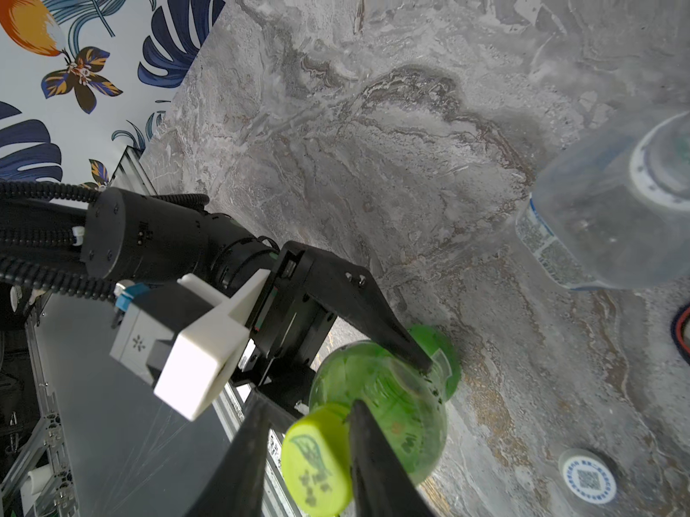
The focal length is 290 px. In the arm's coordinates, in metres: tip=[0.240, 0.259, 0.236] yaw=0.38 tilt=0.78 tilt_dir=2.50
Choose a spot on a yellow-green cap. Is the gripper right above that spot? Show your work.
Yellow-green cap: pixel (315, 460)
Where the gripper would land: (325, 408)
Error right in the image: about -0.002 m
Error up in the image: about -0.015 m
Image right, in the arm's axes = (cos(yaw), sin(yaw)) = (cos(0.38), sin(0.38)) = (0.929, 0.371)
Image up, in the arm's axes = (-sin(yaw), cos(yaw)) = (-0.371, 0.929)
Move = error right * image right + error up * image up = -0.002 * (0.929, 0.371) + (-0.015) * (-0.371, 0.929) = (0.004, -0.015) m
New position = tip + move = (0.240, 0.259) + (0.004, -0.015) = (0.244, 0.244) m
Length of the move = sqrt(0.004^2 + (-0.015)^2) = 0.016 m
Lined up (within 0.02 m)? 0.016 < 0.02, so yes
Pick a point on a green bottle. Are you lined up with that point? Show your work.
Green bottle: pixel (361, 372)
Where the gripper would land: (325, 408)
Error right in the image: about 0.001 m
Error up in the image: about 0.005 m
Image right, in the arm's axes = (cos(yaw), sin(yaw)) = (cos(0.38), sin(0.38)) = (0.929, 0.371)
Image up, in the arm's axes = (-sin(yaw), cos(yaw)) = (-0.371, 0.929)
Move = error right * image right + error up * image up = 0.001 * (0.929, 0.371) + 0.005 * (-0.371, 0.929) = (-0.001, 0.005) m
New position = tip + move = (0.240, 0.259) + (-0.001, 0.005) = (0.239, 0.264) m
Length of the move = sqrt((-0.001)^2 + 0.005^2) = 0.005 m
Lined up (within 0.02 m)? 0.005 < 0.02, so yes
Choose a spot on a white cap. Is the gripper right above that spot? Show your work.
White cap: pixel (588, 476)
Where the gripper would land: (325, 408)
Error right in the image: about 0.118 m
Error up in the image: about -0.079 m
Image right, in the arm's axes = (cos(yaw), sin(yaw)) = (cos(0.38), sin(0.38)) = (0.929, 0.371)
Image up, in the arm's axes = (-sin(yaw), cos(yaw)) = (-0.371, 0.929)
Move = error right * image right + error up * image up = 0.118 * (0.929, 0.371) + (-0.079) * (-0.371, 0.929) = (0.139, -0.030) m
New position = tip + move = (0.240, 0.259) + (0.139, -0.030) = (0.379, 0.229) m
Length of the move = sqrt(0.139^2 + (-0.030)^2) = 0.142 m
Lined up (within 0.02 m)? 0.142 >= 0.02, so no
